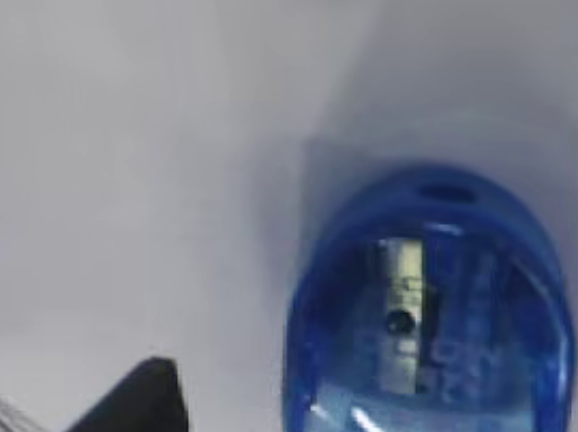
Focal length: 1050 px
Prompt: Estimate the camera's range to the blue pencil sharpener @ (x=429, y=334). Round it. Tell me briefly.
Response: Maybe 0.13 metres.

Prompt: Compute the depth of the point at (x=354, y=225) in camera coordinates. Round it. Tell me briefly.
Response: I'd say 0.13 metres.

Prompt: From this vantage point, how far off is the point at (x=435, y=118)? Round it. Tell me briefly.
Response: Roughly 0.14 metres.

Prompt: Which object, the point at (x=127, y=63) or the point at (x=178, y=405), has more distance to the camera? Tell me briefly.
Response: That's the point at (x=127, y=63).

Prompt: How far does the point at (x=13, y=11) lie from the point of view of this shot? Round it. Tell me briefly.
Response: It's about 0.14 metres away.

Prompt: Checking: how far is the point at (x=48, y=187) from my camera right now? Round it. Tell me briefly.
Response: I'd estimate 0.15 metres.

